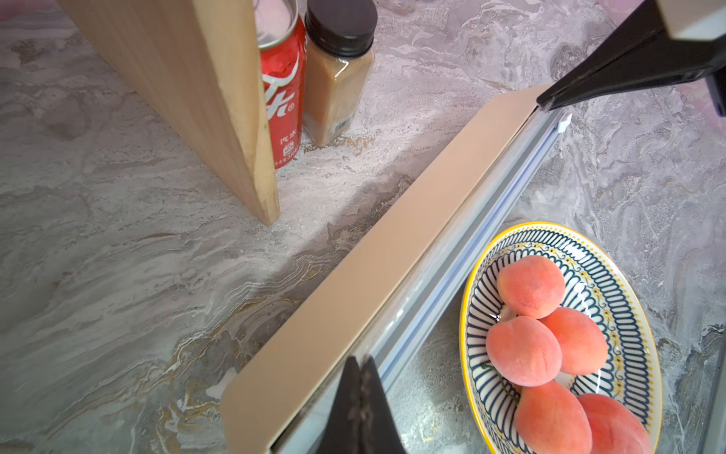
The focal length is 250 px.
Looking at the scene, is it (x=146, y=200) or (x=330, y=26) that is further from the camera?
(x=146, y=200)

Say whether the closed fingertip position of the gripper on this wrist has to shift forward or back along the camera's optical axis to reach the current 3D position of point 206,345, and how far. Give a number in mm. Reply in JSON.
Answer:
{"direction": "forward", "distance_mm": 85}

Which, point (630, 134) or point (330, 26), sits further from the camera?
point (630, 134)

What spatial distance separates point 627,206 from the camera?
12.96 inches

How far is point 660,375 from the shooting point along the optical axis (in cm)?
23.0

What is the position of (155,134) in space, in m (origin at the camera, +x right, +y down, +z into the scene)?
(-0.166, -0.067, 0.206)

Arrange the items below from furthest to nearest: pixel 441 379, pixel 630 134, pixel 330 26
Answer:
pixel 630 134 > pixel 441 379 > pixel 330 26

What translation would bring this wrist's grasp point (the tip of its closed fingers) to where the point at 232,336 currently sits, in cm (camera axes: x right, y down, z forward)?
(-9.3, 2.7, 9.0)

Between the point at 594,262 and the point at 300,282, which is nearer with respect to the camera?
the point at 300,282

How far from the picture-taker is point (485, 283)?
0.774 ft

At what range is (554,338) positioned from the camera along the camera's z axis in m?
0.191

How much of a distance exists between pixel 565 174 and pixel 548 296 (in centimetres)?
18.9

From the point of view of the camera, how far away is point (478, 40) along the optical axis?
33.3cm

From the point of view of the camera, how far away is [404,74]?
28.8 centimetres

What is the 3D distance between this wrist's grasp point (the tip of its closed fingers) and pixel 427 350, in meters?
0.147

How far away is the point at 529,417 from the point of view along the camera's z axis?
19.1 centimetres

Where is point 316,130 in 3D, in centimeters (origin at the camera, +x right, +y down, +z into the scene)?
(-3.7, -7.4, 21.6)

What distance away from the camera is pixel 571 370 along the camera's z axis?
0.677 feet

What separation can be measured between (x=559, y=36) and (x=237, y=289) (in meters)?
0.537

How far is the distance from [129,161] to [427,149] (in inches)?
10.34

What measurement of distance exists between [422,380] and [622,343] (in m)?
0.208

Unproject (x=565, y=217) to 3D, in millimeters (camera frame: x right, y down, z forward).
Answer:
(240, -6, 297)

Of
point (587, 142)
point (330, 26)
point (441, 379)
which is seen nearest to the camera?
point (330, 26)

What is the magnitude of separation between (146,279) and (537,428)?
0.300 meters

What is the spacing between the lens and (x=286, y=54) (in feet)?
0.416

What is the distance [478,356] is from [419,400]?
2.42 inches

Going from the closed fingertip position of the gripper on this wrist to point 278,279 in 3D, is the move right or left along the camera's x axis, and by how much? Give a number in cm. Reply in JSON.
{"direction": "left", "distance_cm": 6.6}
